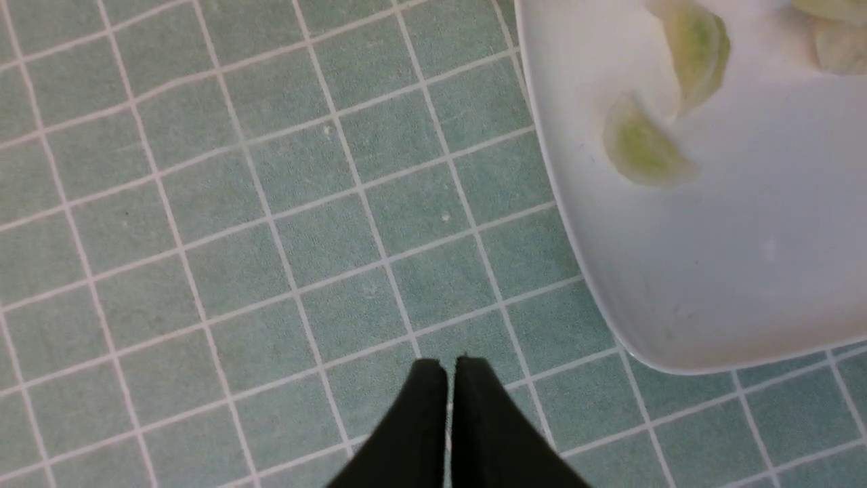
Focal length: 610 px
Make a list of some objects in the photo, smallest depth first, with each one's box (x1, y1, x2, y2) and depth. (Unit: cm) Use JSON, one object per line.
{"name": "yellow-green fruit slice", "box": [815, 20, 867, 75], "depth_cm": 28.8}
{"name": "white plate", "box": [516, 0, 867, 374], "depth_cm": 30.1}
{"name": "yellow-green fruit slice", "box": [648, 0, 731, 116], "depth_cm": 30.2}
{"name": "yellow-green fruit slice", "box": [602, 94, 698, 187], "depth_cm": 30.3}

